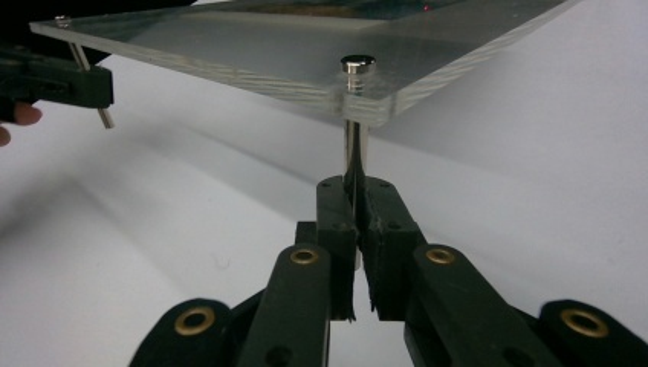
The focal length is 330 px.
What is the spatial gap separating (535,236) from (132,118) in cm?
36.1

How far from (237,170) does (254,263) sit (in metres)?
0.082

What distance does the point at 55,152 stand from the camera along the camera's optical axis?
1.101ft

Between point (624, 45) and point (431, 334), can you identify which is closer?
point (431, 334)

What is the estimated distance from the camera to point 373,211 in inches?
3.20

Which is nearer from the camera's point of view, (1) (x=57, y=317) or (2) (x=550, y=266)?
(2) (x=550, y=266)

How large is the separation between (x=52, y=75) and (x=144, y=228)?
0.363 feet

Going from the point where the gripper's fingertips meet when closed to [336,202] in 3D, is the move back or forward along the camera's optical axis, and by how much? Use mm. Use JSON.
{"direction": "back", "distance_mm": 27}

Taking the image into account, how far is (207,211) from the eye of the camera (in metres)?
0.225

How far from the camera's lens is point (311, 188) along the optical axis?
21.3cm

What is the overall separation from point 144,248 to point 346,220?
0.189 meters

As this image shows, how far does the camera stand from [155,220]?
0.761ft

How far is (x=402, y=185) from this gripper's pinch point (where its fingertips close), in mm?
92

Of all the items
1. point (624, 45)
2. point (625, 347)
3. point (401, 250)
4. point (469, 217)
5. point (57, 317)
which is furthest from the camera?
point (624, 45)

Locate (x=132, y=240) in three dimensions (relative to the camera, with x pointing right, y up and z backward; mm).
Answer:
(-130, -39, -224)

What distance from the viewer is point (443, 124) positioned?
0.221m

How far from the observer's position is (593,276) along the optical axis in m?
0.140

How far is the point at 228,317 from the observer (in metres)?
0.055

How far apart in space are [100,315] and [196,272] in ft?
0.198

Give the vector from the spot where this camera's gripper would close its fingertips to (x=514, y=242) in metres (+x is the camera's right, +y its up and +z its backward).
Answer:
(0.082, -0.022, -0.045)

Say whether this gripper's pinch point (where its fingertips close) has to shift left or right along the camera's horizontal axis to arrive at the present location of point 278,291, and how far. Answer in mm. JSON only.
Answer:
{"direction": "left", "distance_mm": 17}

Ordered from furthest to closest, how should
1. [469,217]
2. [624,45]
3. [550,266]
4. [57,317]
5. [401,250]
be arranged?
[624,45]
[57,317]
[469,217]
[550,266]
[401,250]

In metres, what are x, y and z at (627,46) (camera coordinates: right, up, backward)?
(0.204, 0.091, -0.222)

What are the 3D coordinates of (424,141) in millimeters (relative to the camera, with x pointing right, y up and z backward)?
(65, 27, -215)

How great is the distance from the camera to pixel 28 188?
0.993 feet

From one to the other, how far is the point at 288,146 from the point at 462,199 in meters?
0.127

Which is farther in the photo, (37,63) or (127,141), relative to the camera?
(127,141)
